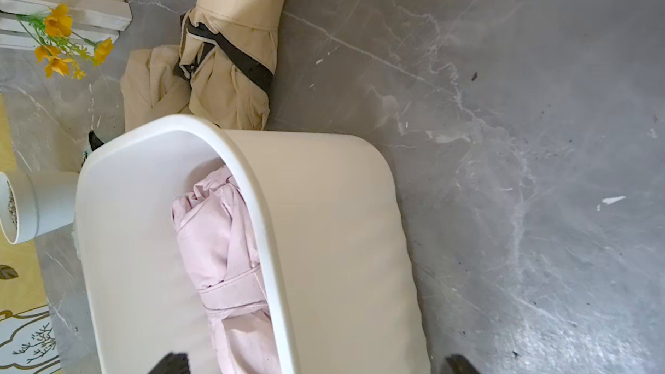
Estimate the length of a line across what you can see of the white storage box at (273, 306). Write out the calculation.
Real span ≈ 19.7 cm
Edges: (96, 338), (413, 282)
Span in pixels = √((413 − 96)² + (338 − 282)²) = 322 px
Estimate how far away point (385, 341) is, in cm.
18.5
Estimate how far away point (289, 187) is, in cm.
14.8
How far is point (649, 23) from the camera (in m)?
0.163
